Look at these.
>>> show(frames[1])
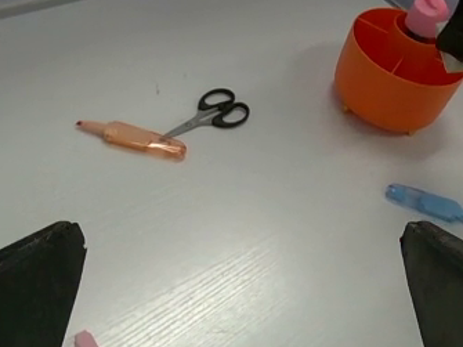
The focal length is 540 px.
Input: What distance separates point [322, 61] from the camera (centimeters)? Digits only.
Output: 72.6
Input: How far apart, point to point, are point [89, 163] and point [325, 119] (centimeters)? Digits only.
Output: 28.3
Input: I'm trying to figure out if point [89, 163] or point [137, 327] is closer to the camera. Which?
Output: point [137, 327]
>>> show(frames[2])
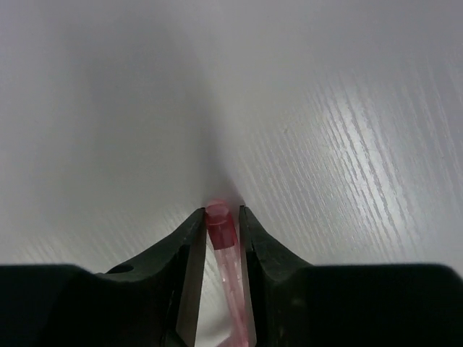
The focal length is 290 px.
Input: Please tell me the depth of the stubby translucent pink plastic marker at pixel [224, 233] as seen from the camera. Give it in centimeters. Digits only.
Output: 14.0
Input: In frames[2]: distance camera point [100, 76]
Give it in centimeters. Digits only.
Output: 13.4
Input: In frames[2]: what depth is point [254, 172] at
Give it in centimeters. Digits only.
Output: 14.0
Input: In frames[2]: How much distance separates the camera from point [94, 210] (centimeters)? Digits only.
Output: 15.3
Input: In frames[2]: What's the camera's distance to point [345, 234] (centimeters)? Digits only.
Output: 14.5
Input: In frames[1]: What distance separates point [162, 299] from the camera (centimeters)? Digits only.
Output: 47.1
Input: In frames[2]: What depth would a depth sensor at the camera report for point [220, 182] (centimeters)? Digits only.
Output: 14.3
